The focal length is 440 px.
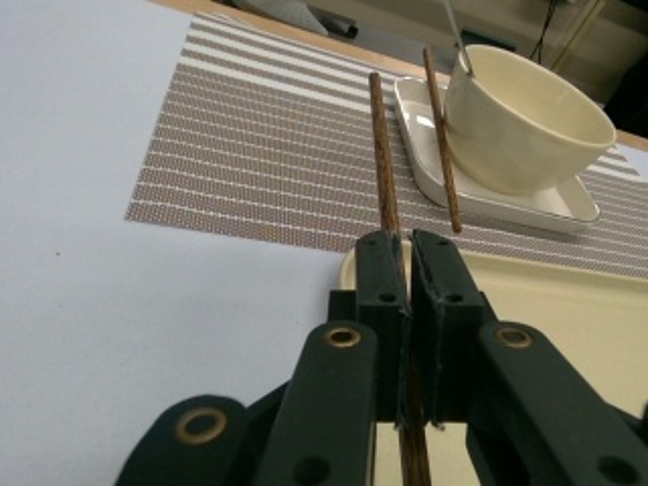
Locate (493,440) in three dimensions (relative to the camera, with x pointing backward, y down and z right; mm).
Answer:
(-70, 32, 28)

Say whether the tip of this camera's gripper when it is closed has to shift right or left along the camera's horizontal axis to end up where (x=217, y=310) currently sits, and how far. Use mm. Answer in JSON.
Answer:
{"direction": "left", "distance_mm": 62}

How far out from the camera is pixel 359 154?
0.296 m

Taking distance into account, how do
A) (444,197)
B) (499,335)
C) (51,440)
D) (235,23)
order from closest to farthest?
(499,335) → (51,440) → (444,197) → (235,23)

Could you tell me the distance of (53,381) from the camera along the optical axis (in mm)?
150

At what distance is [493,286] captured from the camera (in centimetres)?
23.9

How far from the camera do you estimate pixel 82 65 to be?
273 millimetres

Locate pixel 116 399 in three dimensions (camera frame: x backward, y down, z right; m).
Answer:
(-0.151, 0.052, -0.069)

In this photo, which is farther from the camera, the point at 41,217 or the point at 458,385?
the point at 41,217

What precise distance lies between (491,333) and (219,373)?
0.121 metres

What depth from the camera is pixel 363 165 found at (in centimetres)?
28.8

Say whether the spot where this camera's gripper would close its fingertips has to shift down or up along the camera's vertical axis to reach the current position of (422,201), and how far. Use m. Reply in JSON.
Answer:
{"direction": "up", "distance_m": 0.034}

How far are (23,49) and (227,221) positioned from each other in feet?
0.551

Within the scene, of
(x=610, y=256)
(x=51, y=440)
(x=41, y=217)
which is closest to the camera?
(x=51, y=440)

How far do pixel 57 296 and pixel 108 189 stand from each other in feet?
0.204

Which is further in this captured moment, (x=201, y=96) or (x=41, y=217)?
(x=201, y=96)

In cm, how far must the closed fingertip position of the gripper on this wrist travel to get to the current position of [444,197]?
17.5

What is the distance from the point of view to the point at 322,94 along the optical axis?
0.338m

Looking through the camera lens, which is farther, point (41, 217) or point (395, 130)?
point (395, 130)

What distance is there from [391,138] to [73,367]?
0.811 feet

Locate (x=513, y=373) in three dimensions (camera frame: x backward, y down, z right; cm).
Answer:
(-6.1, 1.9, 2.7)

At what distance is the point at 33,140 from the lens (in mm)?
220

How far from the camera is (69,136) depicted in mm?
228

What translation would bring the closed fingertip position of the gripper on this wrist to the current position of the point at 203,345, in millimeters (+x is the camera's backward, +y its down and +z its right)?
(-60, 32, -64)

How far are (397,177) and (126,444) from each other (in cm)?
21.5

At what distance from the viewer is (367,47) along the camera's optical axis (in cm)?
202.4

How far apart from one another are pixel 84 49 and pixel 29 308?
0.193 m
